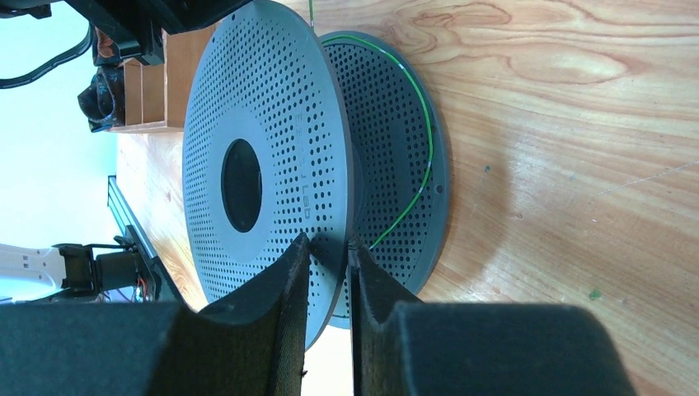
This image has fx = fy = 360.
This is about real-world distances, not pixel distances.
Operator: How far are pixel (438, 100) and pixel (422, 166) from each other?
Robot: 3.5 cm
Operator: quick q: pixel (209, 70) under 53 cm from the cam? Yes or no?
Robot: Yes
Operator: Compute the depth of pixel (438, 100) in camera coordinates.
Robot: 18.4 cm
Operator: How far does pixel (200, 47) lie from the point of view of this shot?
Robot: 36.4 cm
Operator: Of pixel (258, 281) and pixel (422, 166), which is a longer way from the camera?
Robot: Pixel (422, 166)
